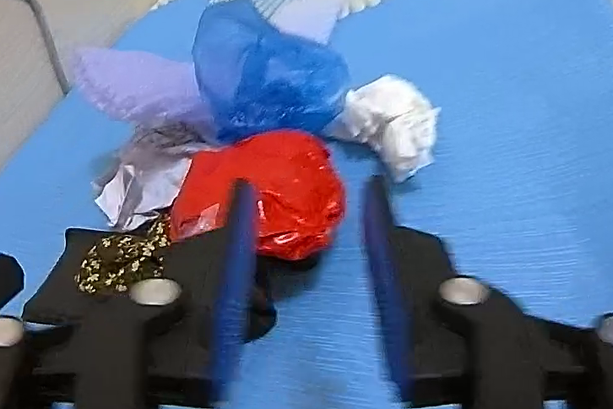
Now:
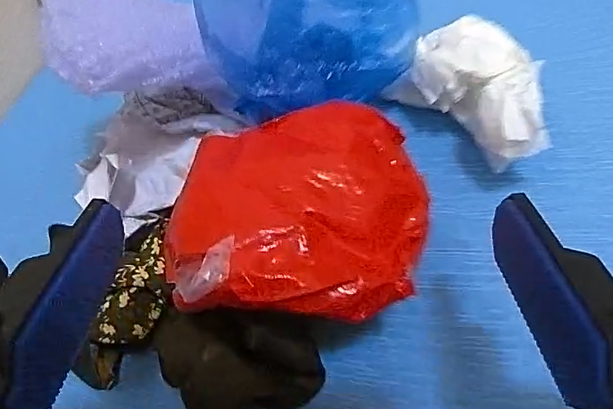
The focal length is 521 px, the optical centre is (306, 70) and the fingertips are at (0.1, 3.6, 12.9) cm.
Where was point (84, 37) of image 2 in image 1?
[115, 82]
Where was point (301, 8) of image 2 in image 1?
[265, 68]
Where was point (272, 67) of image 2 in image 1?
[243, 107]
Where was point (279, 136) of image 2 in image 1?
[244, 151]
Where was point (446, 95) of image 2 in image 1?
[365, 130]
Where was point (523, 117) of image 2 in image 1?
[412, 142]
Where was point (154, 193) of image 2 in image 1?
[156, 197]
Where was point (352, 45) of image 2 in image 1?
[300, 94]
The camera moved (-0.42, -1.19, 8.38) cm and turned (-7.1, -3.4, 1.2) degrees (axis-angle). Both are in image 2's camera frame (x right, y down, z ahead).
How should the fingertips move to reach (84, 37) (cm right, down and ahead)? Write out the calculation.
In image 1: (115, 82)
Lens distortion: large, but it has little effect on this depth
Corrected for the turn = (115, 82) rotated by (7.1, 3.4, -1.2) degrees = (148, 21)
Shift in x = 148 − 84 = 64 px
Pixels from centre = 148 − 306 = -158 px
Depth = (focal length × move right − pixels from centre × move ahead) / shift = (521 × (-0.42) − (-158) × 8.38) / 64 = (-218.82 − (-1324.04)) / 64 = 1105.22 / 64 = 17.3 cm
Right of the camera ≈ -7.8 cm
Down from the camera ≈ -1.2 cm
From the fingertips = (right, down, depth) − fingertips = (-7.8, -1.2, 17.3) − (0.1, 3.6, 12.9) = (-7.9, -4.8, 4.4) cm
Between the fingers? no
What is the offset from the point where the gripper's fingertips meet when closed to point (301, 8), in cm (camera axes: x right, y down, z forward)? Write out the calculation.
In image 1: (265, 68)
Lens distortion: small
Corrected for the turn = (265, 68) rotated by (7.1, 3.4, -1.2) degrees = (295, 4)
Shift in x = 295 − 301 = -6 px, too small to triangulate
Depth by eye ≈ 17.7 cm
Right of the camera = (x − centre x) × depth / focal length = (301 − 306) × 17.7 / 521 = -0.2 cm
Down from the camera = (y − centre y) × depth / focal length = (8 − 70) × 17.7 / 521 = -2.1 cm
From the fingertips = (right, down, depth) − fingertips = (-0.2, -2.1, 17.7) − (0.1, 3.6, 12.9) = (-0.3, -5.7, 4.8) cm
Between the fingers? no
